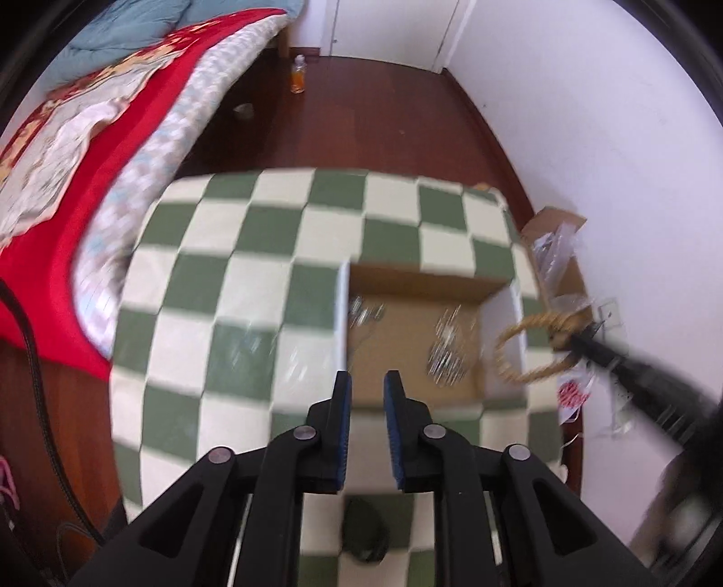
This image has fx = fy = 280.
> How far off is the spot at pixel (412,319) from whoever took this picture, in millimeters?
306
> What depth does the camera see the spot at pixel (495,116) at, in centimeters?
113
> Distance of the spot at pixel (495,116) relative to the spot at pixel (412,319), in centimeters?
150
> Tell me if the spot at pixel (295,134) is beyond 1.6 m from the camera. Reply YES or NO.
NO
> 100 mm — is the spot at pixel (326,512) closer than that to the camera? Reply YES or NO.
NO
